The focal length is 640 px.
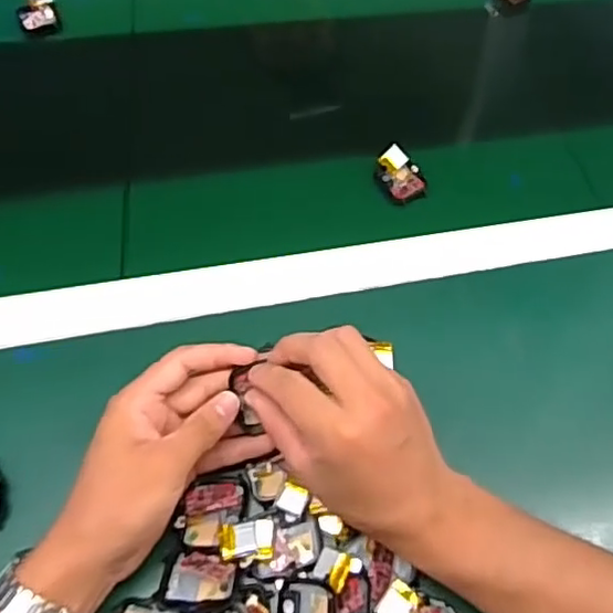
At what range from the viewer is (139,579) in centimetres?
42.7

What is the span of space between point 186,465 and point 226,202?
27.3cm

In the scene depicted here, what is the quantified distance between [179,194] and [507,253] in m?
0.295

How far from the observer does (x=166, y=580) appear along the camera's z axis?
1.385 feet

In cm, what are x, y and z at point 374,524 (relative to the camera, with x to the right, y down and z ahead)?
(4.1, 11.3, 37.8)

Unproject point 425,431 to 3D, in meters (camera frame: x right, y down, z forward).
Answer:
(0.072, 0.069, 0.390)

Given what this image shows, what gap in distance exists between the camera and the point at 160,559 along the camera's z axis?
16.95 inches

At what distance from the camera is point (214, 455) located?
17.34 inches

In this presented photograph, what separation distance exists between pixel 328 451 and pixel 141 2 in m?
0.551

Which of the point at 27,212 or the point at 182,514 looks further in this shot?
the point at 27,212

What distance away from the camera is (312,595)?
0.410 meters

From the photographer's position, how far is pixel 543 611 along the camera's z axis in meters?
0.355

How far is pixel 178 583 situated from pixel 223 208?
0.300 metres

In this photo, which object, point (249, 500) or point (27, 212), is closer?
point (249, 500)

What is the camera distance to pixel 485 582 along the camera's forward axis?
36.5 cm

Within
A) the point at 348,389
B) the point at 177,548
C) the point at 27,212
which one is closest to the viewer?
the point at 348,389

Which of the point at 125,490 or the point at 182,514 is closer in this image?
the point at 125,490

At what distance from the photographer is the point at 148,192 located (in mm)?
582

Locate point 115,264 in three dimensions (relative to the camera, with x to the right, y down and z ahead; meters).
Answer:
(-0.144, -0.038, 0.530)

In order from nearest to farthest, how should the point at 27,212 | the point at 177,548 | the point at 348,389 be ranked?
the point at 348,389, the point at 177,548, the point at 27,212

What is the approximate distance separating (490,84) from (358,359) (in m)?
0.660

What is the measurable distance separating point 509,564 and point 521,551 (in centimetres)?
1.0

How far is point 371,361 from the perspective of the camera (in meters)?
0.381
